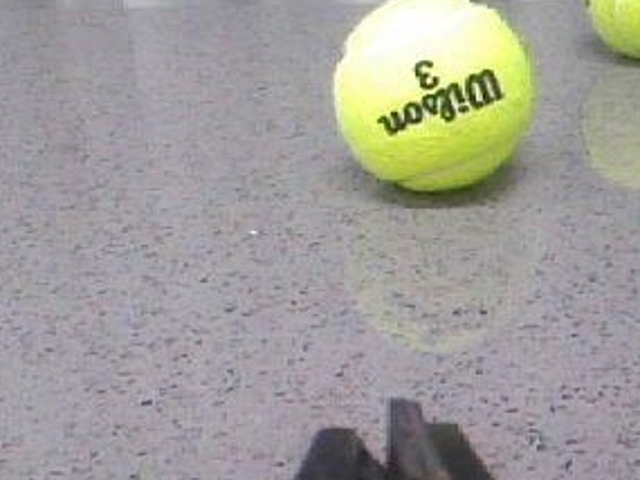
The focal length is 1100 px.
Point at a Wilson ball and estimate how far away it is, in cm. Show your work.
Position in the image: (436, 90)
Edges: (333, 91), (533, 91)
Span in the image = 533 − 333 = 200 px
Real span ≈ 6.7 cm
Distance from the camera = focal length × real span / span in the image = 1100 × 6.7 / 200 = 36.9 cm
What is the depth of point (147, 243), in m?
0.36
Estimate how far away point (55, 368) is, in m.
0.29
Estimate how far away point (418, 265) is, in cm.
34.1
